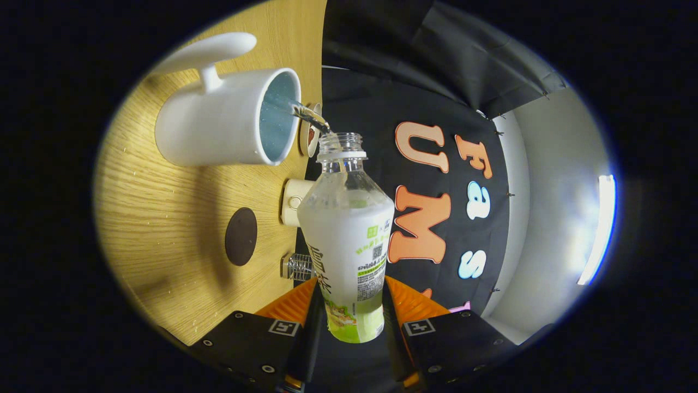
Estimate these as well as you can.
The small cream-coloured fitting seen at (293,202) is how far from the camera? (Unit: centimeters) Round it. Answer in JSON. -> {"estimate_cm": 34}
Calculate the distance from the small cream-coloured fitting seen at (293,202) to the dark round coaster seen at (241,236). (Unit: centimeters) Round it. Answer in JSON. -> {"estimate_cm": 14}
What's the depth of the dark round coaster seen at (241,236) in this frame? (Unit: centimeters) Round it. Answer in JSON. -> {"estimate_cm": 23}
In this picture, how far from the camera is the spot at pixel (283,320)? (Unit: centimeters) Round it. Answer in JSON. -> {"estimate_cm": 7}
